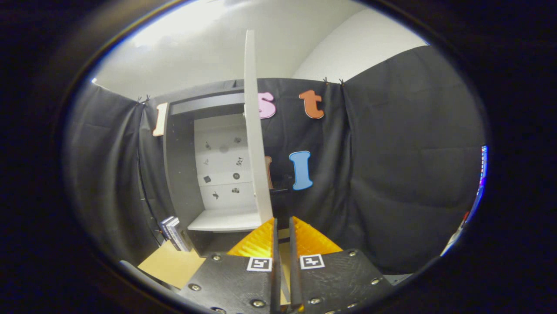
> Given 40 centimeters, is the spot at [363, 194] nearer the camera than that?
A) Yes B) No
B
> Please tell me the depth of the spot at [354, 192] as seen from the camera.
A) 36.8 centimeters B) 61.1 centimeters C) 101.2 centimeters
C
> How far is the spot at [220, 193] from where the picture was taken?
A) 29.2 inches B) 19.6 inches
A
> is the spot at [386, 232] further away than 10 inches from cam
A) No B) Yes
B
